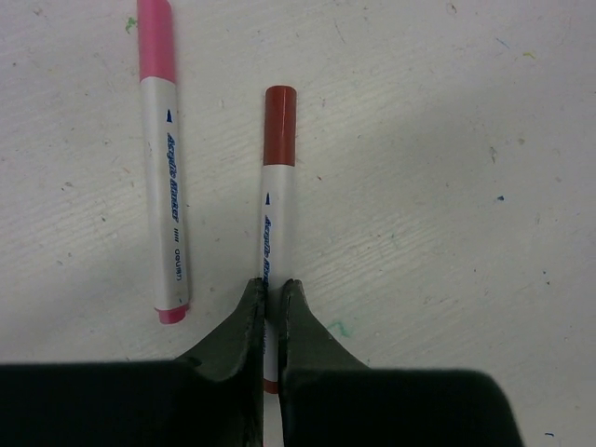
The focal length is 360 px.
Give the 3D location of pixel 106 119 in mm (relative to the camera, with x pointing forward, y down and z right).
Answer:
(139, -41, -76)

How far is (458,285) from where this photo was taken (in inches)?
6.49

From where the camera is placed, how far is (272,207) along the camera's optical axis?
14.4cm

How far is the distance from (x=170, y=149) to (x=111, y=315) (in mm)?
71

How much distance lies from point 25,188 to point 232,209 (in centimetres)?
7.8

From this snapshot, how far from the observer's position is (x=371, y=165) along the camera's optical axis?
0.507 feet

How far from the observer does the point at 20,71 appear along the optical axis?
13.3 centimetres

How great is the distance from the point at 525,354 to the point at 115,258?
19.0 centimetres

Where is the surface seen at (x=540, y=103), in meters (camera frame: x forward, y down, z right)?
(0.163, -0.056, 0.107)

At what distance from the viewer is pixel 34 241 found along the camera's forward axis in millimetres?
139

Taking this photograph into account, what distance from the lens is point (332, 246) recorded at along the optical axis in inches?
6.11

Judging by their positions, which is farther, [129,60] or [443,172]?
[443,172]

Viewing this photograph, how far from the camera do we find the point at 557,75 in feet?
0.533

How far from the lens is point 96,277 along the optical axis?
0.469 ft

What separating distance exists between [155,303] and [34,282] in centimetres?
4.8

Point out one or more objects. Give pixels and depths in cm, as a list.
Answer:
- red pen [277, 224]: 14.5 cm
- pink pen [165, 186]: 13.6 cm
- table [447, 186]: 16.0 cm
- red cap [280, 126]: 13.9 cm

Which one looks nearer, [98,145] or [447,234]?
[98,145]
